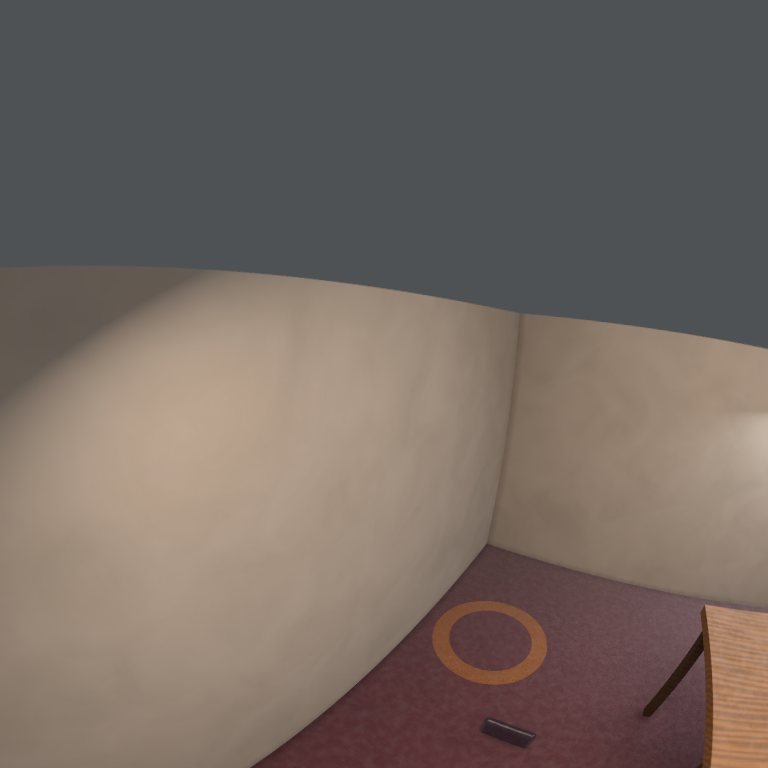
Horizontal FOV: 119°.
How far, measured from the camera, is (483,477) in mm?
2379

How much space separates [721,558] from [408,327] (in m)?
2.822

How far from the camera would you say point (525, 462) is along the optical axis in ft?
8.522

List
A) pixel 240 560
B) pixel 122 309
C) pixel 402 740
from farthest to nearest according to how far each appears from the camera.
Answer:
pixel 402 740, pixel 240 560, pixel 122 309

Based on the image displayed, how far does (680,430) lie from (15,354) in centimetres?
300.5

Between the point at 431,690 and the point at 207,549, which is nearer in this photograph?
the point at 207,549

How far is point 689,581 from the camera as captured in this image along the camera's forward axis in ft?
5.966

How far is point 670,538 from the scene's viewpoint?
6.352 ft

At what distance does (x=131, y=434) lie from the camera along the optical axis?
59.4cm

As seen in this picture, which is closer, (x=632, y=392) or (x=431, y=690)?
(x=431, y=690)

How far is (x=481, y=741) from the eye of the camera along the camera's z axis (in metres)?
1.098

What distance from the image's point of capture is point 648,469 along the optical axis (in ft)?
6.696

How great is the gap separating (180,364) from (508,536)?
9.256 ft

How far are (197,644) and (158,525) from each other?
408mm

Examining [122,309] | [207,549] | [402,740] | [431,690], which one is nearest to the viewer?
[122,309]

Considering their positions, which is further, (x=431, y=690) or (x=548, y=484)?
(x=548, y=484)

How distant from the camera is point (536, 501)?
256.7 cm

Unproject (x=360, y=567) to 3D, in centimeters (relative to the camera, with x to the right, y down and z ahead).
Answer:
(-9.2, 71.8, 132.1)

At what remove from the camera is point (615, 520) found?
219.9 centimetres

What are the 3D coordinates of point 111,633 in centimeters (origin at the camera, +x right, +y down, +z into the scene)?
(-61.8, 56.6, 53.6)

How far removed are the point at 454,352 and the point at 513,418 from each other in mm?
1207

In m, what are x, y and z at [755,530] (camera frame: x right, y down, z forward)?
(2.639, 1.041, 1.507)

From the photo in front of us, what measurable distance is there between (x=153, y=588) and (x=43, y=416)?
0.460 meters
